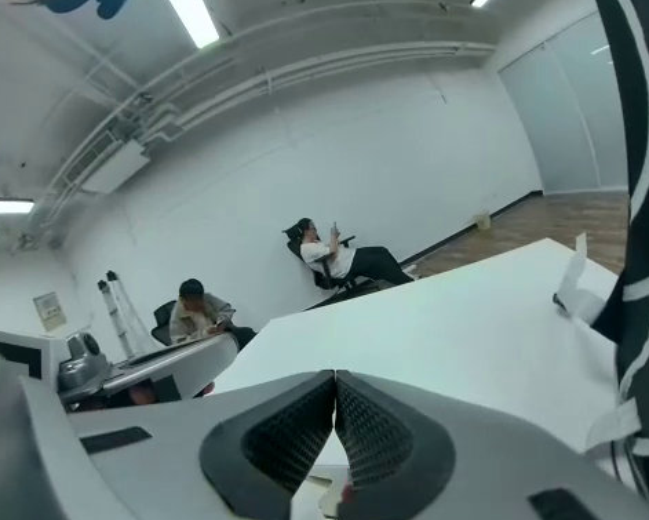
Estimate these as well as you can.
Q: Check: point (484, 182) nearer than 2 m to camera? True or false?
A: false
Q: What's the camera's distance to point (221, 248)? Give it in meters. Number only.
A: 2.45
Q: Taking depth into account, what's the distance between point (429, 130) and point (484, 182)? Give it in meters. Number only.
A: 1.21
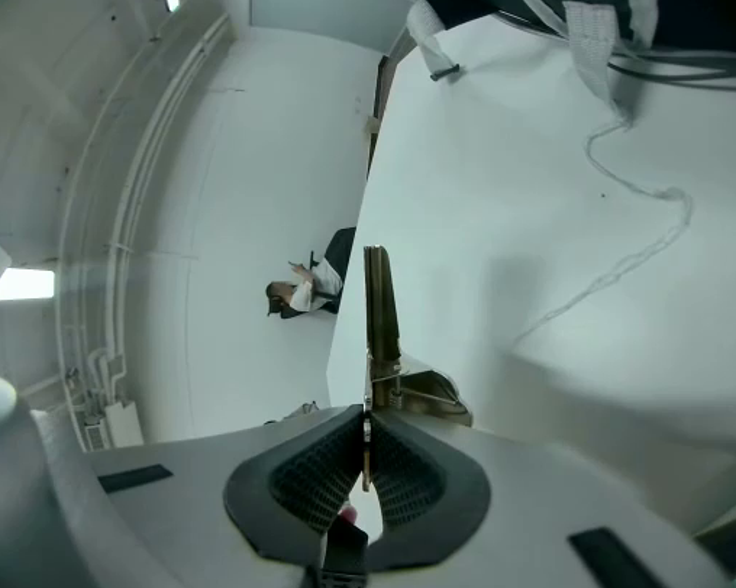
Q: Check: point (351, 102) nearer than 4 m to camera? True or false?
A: true
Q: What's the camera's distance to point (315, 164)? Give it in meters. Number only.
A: 2.50
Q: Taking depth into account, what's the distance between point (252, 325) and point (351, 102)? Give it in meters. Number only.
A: 3.40
